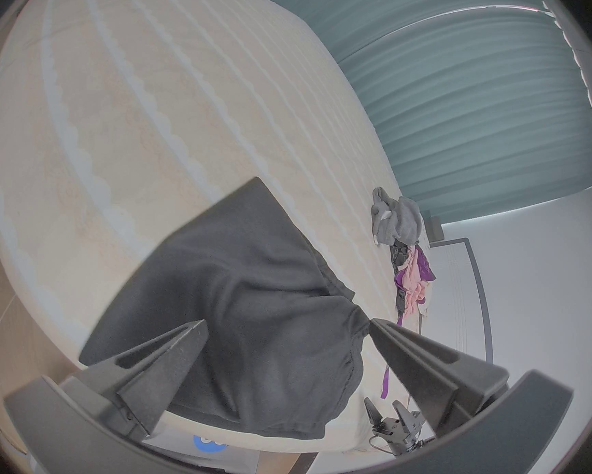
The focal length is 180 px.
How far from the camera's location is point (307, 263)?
20.3cm

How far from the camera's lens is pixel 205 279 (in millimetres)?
124

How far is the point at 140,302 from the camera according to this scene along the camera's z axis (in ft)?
0.283

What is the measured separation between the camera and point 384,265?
1.639 ft

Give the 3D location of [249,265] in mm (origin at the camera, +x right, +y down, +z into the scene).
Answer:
(-42, 26, 157)

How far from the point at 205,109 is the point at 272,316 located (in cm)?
23.0

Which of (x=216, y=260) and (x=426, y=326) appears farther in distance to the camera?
(x=426, y=326)

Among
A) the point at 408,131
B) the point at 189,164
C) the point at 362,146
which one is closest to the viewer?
the point at 189,164

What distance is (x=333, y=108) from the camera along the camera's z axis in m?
0.453

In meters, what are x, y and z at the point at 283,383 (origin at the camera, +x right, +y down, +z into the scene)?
(-0.011, 0.150, 0.149)

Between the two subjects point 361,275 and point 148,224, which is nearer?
point 148,224

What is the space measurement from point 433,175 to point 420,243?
871 millimetres

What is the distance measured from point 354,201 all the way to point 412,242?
0.306m

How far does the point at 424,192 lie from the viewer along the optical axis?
56.47 inches

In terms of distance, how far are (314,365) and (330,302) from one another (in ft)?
0.266

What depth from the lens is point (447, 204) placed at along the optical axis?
4.477 ft

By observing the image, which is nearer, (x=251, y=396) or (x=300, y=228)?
(x=251, y=396)

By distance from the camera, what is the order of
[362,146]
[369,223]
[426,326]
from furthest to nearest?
1. [426,326]
2. [362,146]
3. [369,223]

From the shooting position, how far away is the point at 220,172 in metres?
0.160

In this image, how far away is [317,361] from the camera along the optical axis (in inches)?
7.39

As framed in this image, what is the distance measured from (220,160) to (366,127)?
0.900 m

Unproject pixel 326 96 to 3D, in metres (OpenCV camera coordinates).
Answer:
(0.095, -0.418, 0.441)
